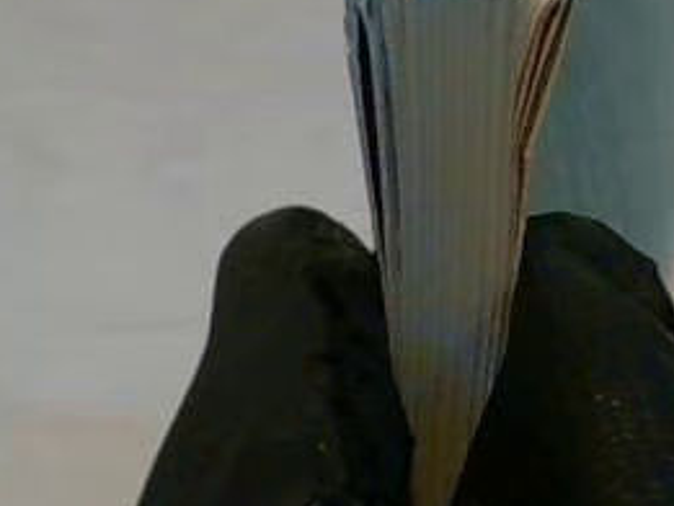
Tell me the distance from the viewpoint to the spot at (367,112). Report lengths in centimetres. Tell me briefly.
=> About 6 centimetres.
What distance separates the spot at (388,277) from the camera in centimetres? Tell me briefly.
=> 7 centimetres or so.
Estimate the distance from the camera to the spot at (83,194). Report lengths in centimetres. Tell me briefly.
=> Around 44 centimetres.
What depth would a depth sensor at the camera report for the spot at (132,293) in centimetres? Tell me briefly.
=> About 39 centimetres from the camera.
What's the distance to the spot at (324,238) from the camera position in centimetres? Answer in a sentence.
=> The camera is 8 centimetres from the spot at (324,238).
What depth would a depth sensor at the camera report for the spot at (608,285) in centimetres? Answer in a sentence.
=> That's 7 centimetres.
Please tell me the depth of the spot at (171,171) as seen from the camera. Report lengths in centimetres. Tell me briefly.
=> Somewhere near 45 centimetres.
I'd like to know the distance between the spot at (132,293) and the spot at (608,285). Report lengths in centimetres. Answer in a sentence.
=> I'd say 33 centimetres.
